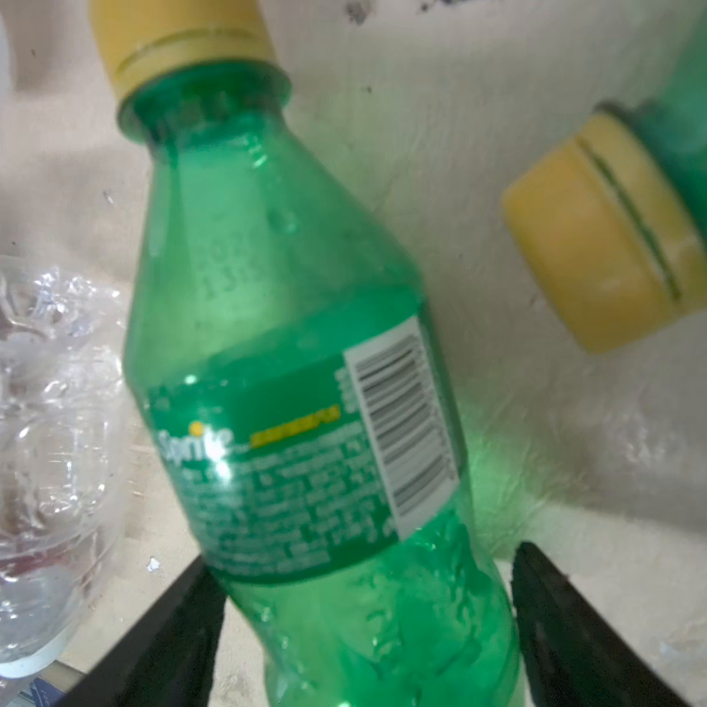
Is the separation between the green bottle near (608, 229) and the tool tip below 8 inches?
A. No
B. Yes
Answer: B.
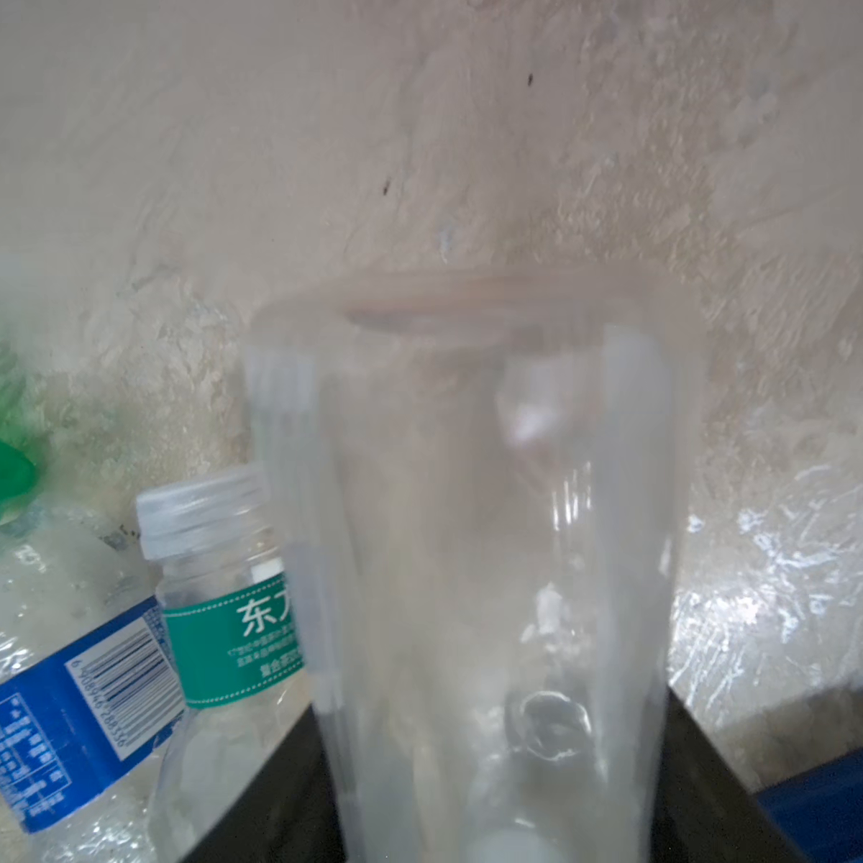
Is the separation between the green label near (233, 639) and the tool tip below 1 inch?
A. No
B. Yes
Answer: A.
